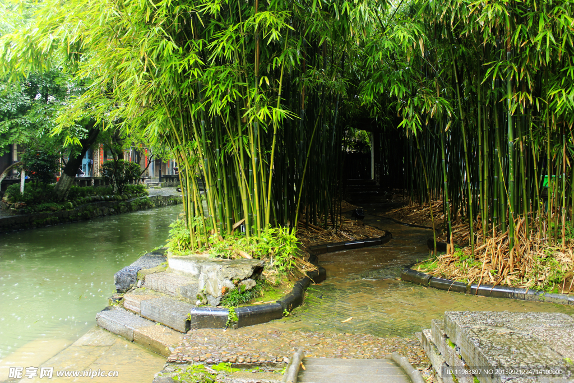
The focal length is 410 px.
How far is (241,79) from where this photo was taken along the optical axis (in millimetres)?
3490

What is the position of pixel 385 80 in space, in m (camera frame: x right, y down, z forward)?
(0.91, -1.03, 3.78)

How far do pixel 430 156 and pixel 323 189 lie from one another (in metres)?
2.56

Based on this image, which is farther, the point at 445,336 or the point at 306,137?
the point at 306,137

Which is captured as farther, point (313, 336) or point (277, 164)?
point (277, 164)

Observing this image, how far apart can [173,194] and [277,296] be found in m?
15.1

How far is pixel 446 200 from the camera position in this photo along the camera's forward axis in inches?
170

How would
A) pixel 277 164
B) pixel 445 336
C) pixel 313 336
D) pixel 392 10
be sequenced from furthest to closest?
1. pixel 392 10
2. pixel 277 164
3. pixel 313 336
4. pixel 445 336

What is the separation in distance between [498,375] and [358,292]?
90.0 inches

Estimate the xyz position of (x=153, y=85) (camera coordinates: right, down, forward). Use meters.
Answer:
(-1.07, -0.85, 3.29)

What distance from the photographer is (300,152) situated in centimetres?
479

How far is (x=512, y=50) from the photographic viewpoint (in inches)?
133

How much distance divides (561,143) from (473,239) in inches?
51.6

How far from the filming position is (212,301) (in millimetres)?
3021

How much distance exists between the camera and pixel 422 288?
3.76 m

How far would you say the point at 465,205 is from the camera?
5.83m

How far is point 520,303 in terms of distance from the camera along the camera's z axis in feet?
10.7

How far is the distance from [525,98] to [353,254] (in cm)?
276

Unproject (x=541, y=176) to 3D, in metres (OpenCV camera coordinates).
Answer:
(2.40, -0.14, 3.85)

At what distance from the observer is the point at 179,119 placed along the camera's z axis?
3.76 meters

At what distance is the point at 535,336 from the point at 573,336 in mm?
144

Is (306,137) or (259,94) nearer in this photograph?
(259,94)

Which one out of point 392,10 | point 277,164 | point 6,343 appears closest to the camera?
point 6,343
